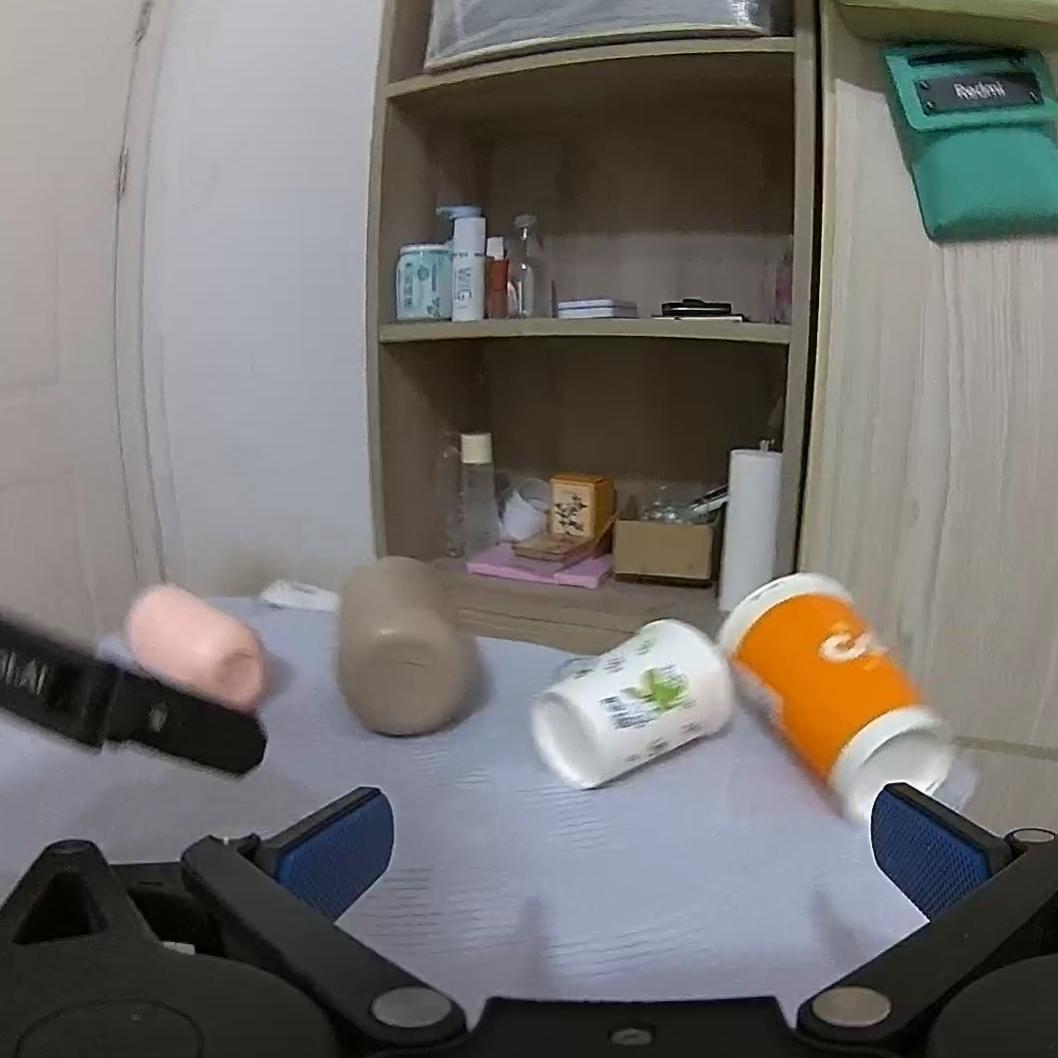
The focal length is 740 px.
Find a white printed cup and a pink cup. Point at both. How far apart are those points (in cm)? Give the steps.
White printed cup: pixel (634, 702), depth: about 34.3 cm
Pink cup: pixel (200, 647), depth: about 37.3 cm
Gap across the image: about 25.0 cm
Depth gap = 37.3 - 34.3 = 3.0 cm
Straight-line distance = sqrt(gap across the image^2 + depth gap^2) = sqrt(25.0^2 + 3.0^2) = 25.2 cm
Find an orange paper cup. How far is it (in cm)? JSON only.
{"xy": [829, 692], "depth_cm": 34.7}
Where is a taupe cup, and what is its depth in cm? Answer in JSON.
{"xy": [405, 662], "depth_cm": 36.7}
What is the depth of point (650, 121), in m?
0.797
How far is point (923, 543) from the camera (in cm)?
60.5
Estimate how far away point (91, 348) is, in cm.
108.7
